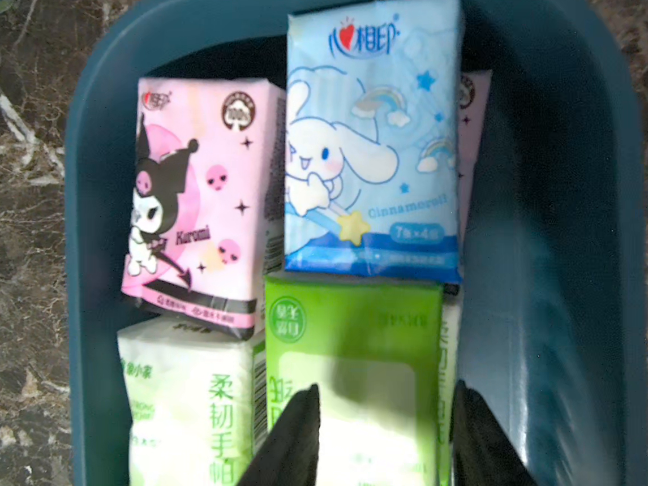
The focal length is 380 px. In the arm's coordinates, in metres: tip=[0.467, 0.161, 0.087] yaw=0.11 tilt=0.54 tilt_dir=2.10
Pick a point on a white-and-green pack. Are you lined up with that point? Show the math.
White-and-green pack: pixel (183, 402)
Where the gripper would land: (390, 387)
Gap right in the picture ≈ -0.067 m
Gap up in the picture ≈ -0.013 m
Picture right, in the arm's axes = (cos(yaw), sin(yaw)) = (cos(0.11), sin(0.11)) = (0.994, 0.110)
Picture up, in the arm's axes = (-sin(yaw), cos(yaw)) = (-0.110, 0.994)
Move = gap right * picture right + gap up * picture up = -0.067 * (0.994, 0.110) + (-0.013) * (-0.110, 0.994) = (-0.065, -0.020) m
Target = tip + move = (0.467, 0.161) + (-0.065, -0.020) = (0.402, 0.141) m
Length of the move = sqrt((-0.065)^2 + (-0.020)^2) = 0.068 m
Lined up (within 0.02 m)? 0.068 >= 0.02, so no
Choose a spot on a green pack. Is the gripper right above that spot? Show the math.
Green pack: pixel (353, 338)
Where the gripper would land: (390, 387)
Gap right in the picture ≈ -0.010 m
Gap up in the picture ≈ 0.011 m
Picture right, in the arm's axes = (cos(yaw), sin(yaw)) = (cos(0.11), sin(0.11)) = (0.994, 0.110)
Picture up, in the arm's axes = (-sin(yaw), cos(yaw)) = (-0.110, 0.994)
Move = gap right * picture right + gap up * picture up = -0.010 * (0.994, 0.110) + 0.011 * (-0.110, 0.994) = (-0.011, 0.010) m
Target = tip + move = (0.467, 0.161) + (-0.011, 0.010) = (0.456, 0.171) m
Length of the move = sqrt((-0.011)^2 + 0.010^2) = 0.015 m
Lined up (within 0.02 m)? 0.015 < 0.02, so yes
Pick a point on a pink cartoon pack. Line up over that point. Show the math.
Pink cartoon pack: pixel (201, 191)
Where the gripper would land: (390, 387)
Gap right in the picture ≈ -0.060 m
Gap up in the picture ≈ 0.049 m
Picture right, in the arm's axes = (cos(yaw), sin(yaw)) = (cos(0.11), sin(0.11)) = (0.994, 0.110)
Picture up, in the arm's axes = (-sin(yaw), cos(yaw)) = (-0.110, 0.994)
Move = gap right * picture right + gap up * picture up = -0.060 * (0.994, 0.110) + 0.049 * (-0.110, 0.994) = (-0.065, 0.042) m
Target = tip + move = (0.467, 0.161) + (-0.065, 0.042) = (0.402, 0.203) m
Length of the move = sqrt((-0.065)^2 + 0.042^2) = 0.077 m
Lined up before the move (within 0.02 m)? 0.077 >= 0.02, so no
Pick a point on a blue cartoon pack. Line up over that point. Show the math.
Blue cartoon pack: pixel (372, 143)
Where the gripper would land: (390, 387)
Gap right in the picture ≈ -0.005 m
Gap up in the picture ≈ 0.062 m
Picture right, in the arm's axes = (cos(yaw), sin(yaw)) = (cos(0.11), sin(0.11)) = (0.994, 0.110)
Picture up, in the arm's axes = (-sin(yaw), cos(yaw)) = (-0.110, 0.994)
Move = gap right * picture right + gap up * picture up = -0.005 * (0.994, 0.110) + 0.062 * (-0.110, 0.994) = (-0.012, 0.061) m
Target = tip + move = (0.467, 0.161) + (-0.012, 0.061) = (0.455, 0.222) m
Length of the move = sqrt((-0.012)^2 + 0.061^2) = 0.062 m
Lined up before the move (within 0.02 m)? 0.062 >= 0.02, so no
